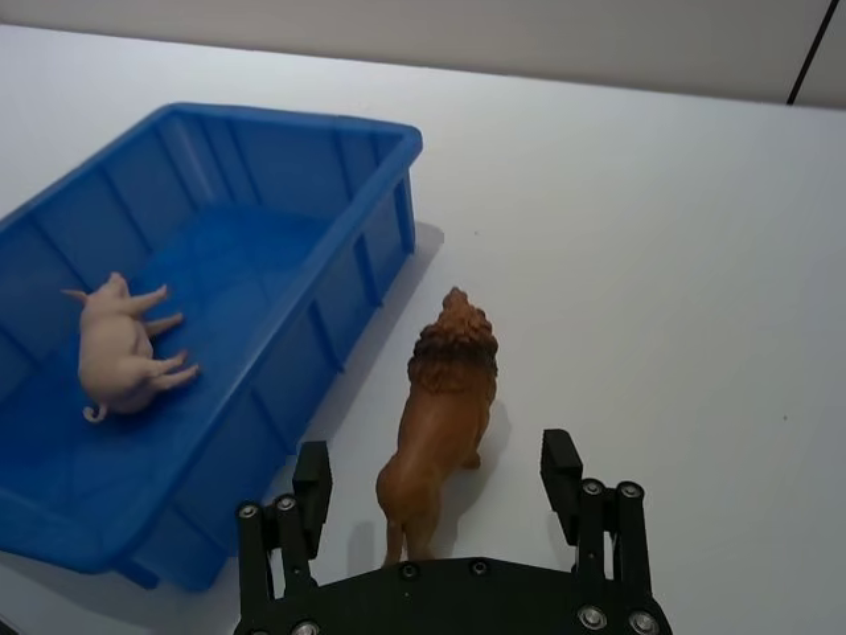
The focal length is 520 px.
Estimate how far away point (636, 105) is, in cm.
41.5
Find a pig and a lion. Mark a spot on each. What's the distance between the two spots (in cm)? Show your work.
Pig: pixel (118, 351), depth ≈ 24.2 cm
Lion: pixel (442, 423), depth ≈ 18.2 cm
Difference across the image ≈ 15.0 cm
Depth difference = 24.2 − 18.2 = 6.0 cm
Straight-line distance = √(difference across the image² + depth difference²) = √(15.0² + 6.0²) = 16.2 cm
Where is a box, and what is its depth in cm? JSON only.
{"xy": [296, 121], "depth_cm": 29.9}
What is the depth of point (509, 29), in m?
0.450
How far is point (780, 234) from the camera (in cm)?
30.3
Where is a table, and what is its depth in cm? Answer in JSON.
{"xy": [635, 238], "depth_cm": 31.3}
